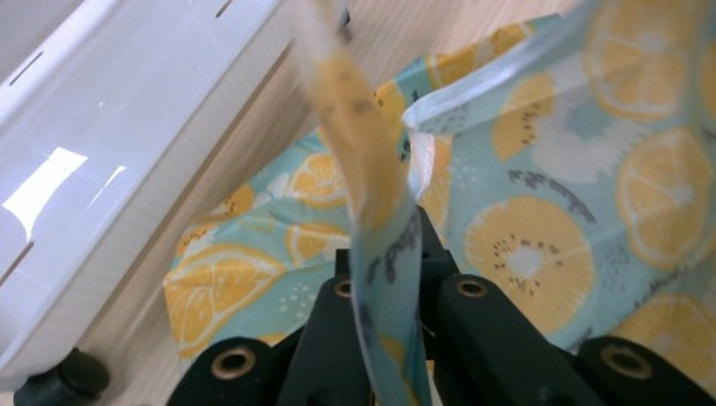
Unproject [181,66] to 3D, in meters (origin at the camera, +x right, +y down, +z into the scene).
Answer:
(-0.128, -0.099, 0.265)

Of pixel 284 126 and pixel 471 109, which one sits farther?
pixel 284 126

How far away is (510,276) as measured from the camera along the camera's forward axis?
186 mm

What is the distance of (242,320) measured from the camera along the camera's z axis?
0.179 meters

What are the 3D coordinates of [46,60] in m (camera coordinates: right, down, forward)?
(-0.242, -0.111, 0.283)

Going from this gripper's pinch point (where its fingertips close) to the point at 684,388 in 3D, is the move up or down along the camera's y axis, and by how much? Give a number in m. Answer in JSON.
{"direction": "down", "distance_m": 0.019}

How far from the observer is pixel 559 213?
19.3 centimetres

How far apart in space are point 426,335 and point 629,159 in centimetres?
18.6

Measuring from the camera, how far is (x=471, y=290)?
0.077 meters

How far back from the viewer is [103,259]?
0.618 feet

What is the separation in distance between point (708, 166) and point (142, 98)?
1.140 ft

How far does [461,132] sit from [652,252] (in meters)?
0.112

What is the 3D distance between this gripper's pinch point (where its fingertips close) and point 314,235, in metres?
0.093

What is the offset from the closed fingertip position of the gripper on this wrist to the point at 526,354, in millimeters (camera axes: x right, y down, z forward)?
(17, 16, -57)

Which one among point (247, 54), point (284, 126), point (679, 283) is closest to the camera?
point (679, 283)

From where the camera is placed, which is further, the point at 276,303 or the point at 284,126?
the point at 284,126

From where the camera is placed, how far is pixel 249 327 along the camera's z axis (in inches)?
6.93

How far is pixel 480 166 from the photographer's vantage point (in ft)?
0.659

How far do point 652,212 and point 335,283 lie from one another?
190mm

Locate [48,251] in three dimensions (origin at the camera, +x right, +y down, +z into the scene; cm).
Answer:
(-18.7, 2.9, 22.0)

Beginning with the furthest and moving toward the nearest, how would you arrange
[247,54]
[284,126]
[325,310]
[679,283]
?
[284,126]
[247,54]
[679,283]
[325,310]

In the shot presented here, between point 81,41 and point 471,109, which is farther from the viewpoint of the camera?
point 81,41

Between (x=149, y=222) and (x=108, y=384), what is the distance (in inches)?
4.25

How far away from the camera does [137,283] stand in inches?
9.71

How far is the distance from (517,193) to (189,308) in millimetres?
185

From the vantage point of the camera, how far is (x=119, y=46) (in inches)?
11.04

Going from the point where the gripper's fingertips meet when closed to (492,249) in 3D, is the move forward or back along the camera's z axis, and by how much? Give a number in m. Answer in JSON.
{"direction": "forward", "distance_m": 0.077}
